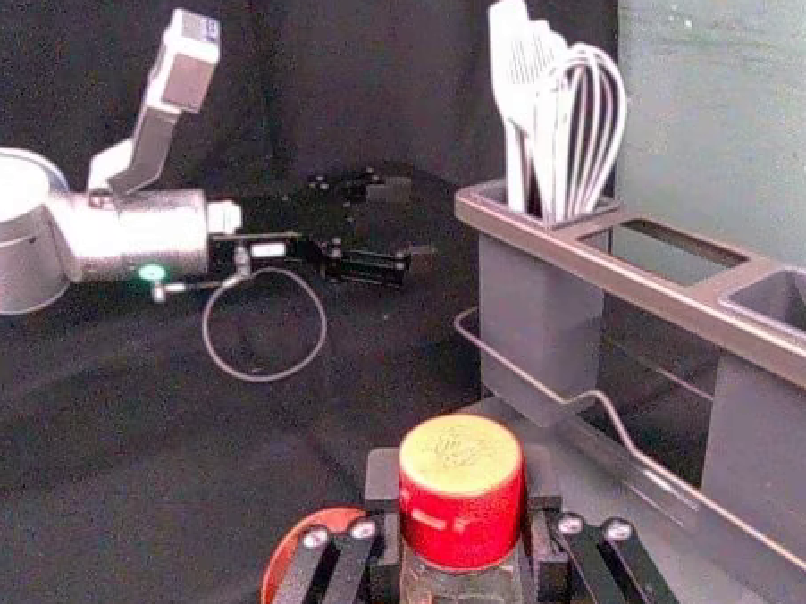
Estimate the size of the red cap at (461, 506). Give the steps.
True span ≈ 3.0 cm
Edges: (461, 415), (461, 570)
Span in the image = 570 - 415 = 155 px
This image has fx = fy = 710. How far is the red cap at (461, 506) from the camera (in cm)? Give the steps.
Depth = focal length * true span / span in the image = 710 * 3.0 / 155 = 13.7 cm
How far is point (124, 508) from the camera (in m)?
0.401
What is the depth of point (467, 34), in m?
0.968
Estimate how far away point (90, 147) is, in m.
0.832
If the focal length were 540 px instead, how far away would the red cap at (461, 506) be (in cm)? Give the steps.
Depth = focal length * true span / span in the image = 540 * 3.0 / 155 = 10.5 cm
